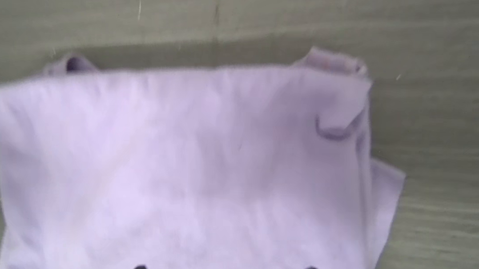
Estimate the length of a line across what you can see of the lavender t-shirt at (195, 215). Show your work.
True size ≈ 25.7 cm
Edges: (5, 220), (394, 210)
Size in the image = √((394 − 5)² + (220 − 210)²) = 389 px
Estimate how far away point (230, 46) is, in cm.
20.2
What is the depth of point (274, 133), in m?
0.168
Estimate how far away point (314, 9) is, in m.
0.191
